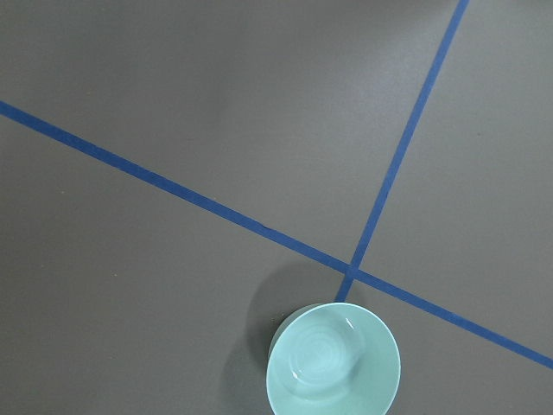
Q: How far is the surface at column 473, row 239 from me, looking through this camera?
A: 412 millimeters
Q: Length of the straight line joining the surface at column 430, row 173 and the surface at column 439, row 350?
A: 179 millimeters
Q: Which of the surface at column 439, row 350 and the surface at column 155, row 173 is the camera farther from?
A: the surface at column 439, row 350
